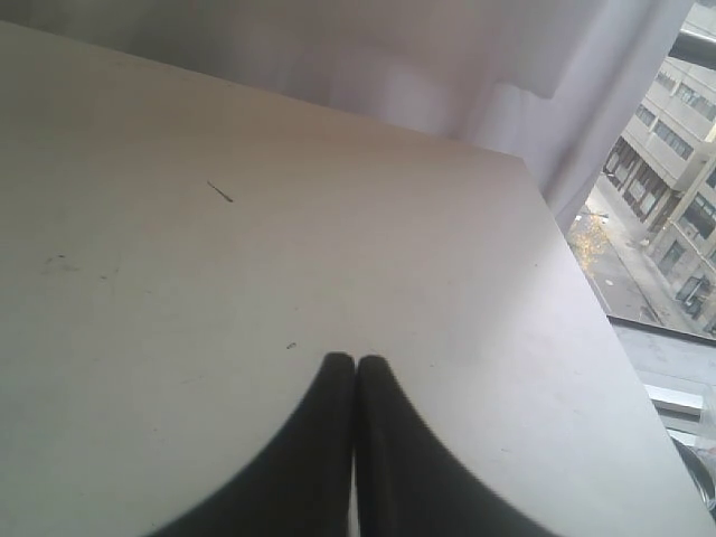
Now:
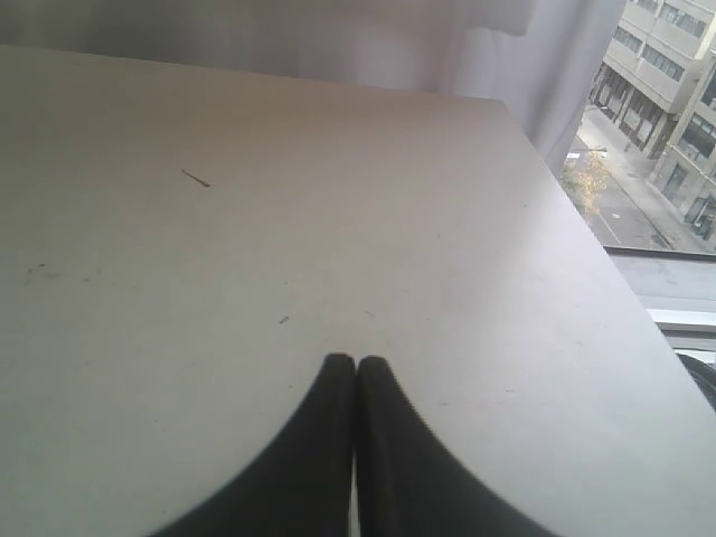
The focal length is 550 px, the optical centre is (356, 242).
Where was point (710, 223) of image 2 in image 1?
[702, 303]
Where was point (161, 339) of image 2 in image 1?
[170, 348]
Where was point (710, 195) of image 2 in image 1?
[704, 276]
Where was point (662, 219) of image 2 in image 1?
[655, 293]
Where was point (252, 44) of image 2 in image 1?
[287, 67]
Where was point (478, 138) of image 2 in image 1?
[495, 191]
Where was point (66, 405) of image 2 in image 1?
[70, 402]
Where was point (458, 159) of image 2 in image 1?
[474, 209]
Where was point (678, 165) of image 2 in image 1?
[676, 241]
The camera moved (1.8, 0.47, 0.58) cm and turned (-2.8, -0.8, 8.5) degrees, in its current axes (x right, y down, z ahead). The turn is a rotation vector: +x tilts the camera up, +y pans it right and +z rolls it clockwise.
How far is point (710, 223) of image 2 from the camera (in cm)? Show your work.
In image 1: (702, 303)
Lens distortion: small
With the camera's turn undone = (702, 303) rotated by (2.8, 0.8, -8.5) degrees = (715, 224)
Parallax in x = 715 − 710 = 5 px, too small to triangulate
Depth by eye ≈ 195.3 cm
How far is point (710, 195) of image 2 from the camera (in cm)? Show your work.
In image 1: (704, 276)
Lens distortion: small
With the camera's turn undone = (704, 276) rotated by (2.8, 0.8, -8.5) degrees = (714, 197)
Parallax in x = 714 − 710 = 4 px, too small to triangulate
Depth by eye ≈ 195.0 cm
